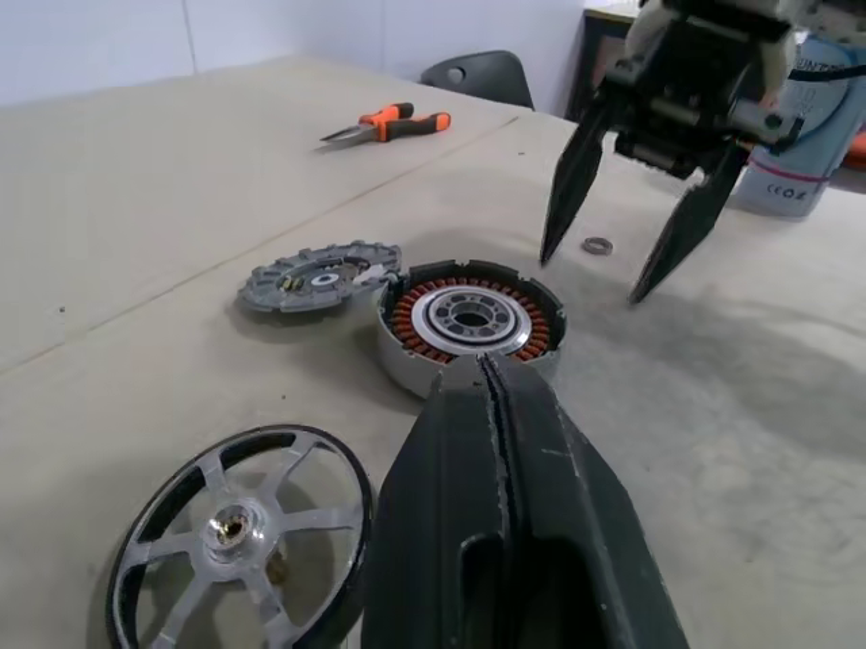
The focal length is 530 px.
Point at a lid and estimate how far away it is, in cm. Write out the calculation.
Position in the image: (314, 280)
Opposite edges: (240, 291), (399, 265)
Size in pixels = √((399 − 240)² + (291 − 265)²) = 161 px
True size ≈ 8.6 cm
Depth = focal length × true size ÷ size in pixels = 530 × 8.6 ÷ 161 = 28.3 cm
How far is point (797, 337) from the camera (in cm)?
29.1
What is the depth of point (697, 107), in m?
0.194
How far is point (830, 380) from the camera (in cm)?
26.4
